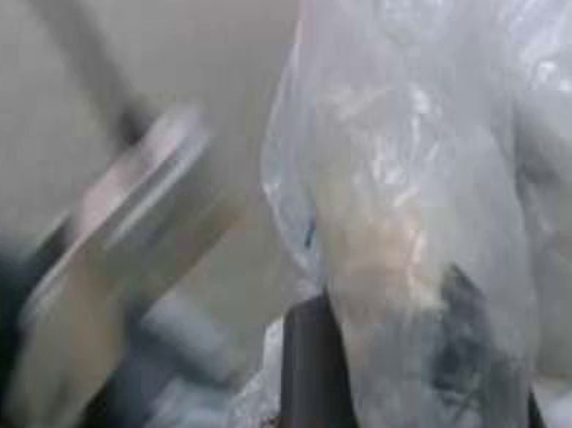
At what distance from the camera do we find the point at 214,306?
34.93 inches

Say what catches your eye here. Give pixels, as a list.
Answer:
- clear plastic scrap (550, 72)

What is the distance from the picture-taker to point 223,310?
2.900ft

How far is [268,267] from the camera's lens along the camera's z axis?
3.049ft

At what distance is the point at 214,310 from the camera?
0.882 metres
